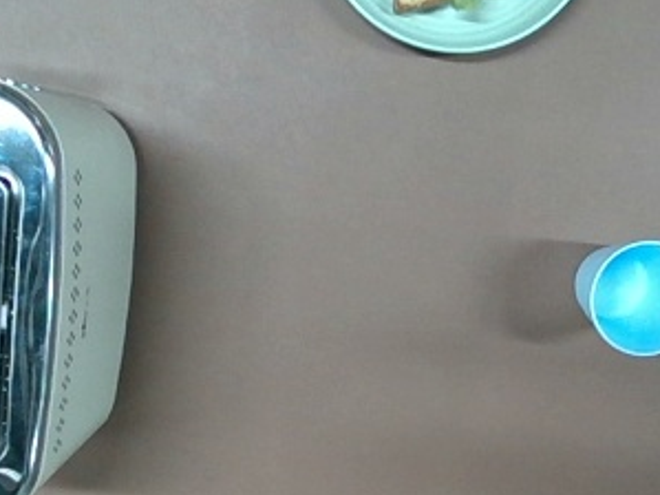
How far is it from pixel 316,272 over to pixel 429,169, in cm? roughly 11.3 cm
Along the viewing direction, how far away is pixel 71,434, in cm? roughly 54.0 cm
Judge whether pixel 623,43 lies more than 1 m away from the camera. nope
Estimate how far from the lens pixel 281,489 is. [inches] roughly 26.0 in
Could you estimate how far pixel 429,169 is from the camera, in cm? roughly 63.6 cm
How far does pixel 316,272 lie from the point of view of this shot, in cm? roughly 64.5 cm
